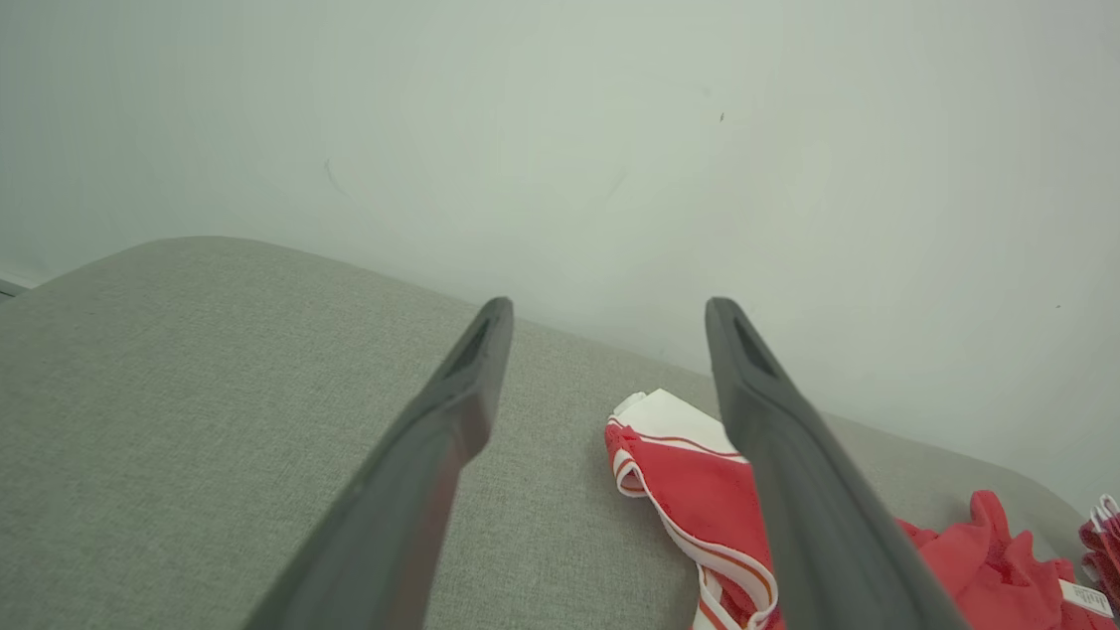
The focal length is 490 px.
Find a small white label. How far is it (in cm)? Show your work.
Location: (1078, 595)
Edge pixels: (1062, 588), (1110, 607)
Span in the image = √((1110 − 1062)² + (607 − 588)²) = 52 px
Physical span ≈ 3.2 cm
Distance from the camera = focal length × physical span ÷ span in the image = 490 × 3.2 ÷ 52 = 30.2 cm
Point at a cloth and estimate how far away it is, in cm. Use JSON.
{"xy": [1118, 565], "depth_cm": 37.5}
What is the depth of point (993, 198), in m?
0.575
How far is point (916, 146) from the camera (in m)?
0.550
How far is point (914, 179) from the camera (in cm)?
56.3
